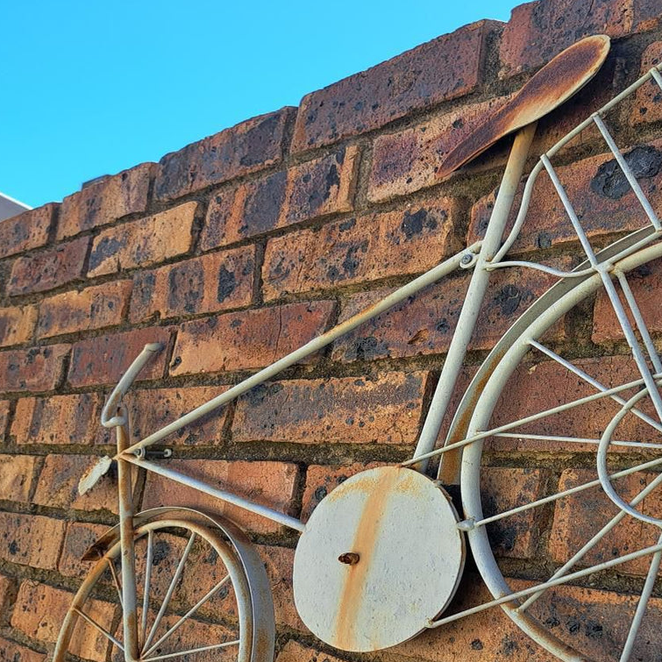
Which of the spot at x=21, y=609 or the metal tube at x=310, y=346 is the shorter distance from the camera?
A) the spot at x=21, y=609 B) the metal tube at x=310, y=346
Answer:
B) the metal tube at x=310, y=346
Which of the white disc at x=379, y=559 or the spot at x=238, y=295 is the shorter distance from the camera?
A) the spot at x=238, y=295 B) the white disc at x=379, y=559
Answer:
B) the white disc at x=379, y=559
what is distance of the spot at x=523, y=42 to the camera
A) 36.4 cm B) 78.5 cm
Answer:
B) 78.5 cm
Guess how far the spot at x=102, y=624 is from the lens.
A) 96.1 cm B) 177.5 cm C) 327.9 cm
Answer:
A) 96.1 cm
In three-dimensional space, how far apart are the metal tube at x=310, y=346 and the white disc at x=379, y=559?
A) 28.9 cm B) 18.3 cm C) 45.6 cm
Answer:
B) 18.3 cm
